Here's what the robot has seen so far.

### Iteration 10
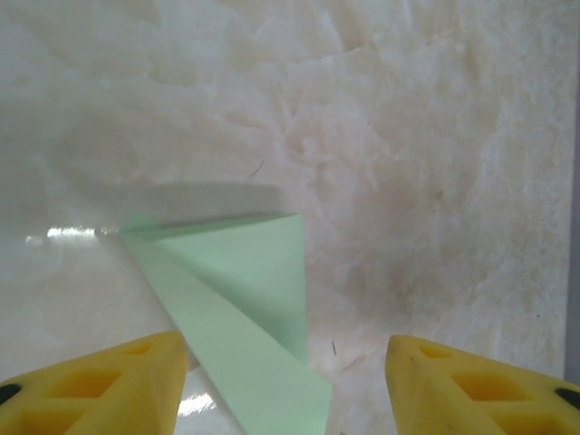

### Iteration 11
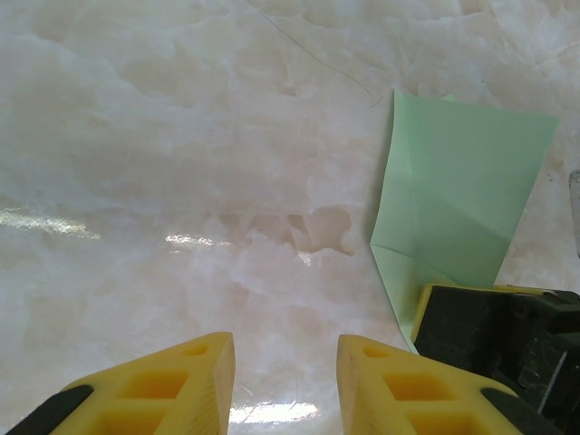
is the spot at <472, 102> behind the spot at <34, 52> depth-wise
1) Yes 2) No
1
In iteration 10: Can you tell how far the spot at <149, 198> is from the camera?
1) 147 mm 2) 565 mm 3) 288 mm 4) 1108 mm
1
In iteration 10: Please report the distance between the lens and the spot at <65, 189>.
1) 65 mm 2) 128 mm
2
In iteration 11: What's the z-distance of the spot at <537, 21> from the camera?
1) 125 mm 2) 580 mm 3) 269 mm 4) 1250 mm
3
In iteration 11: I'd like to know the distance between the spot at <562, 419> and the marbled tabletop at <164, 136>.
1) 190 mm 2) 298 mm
1
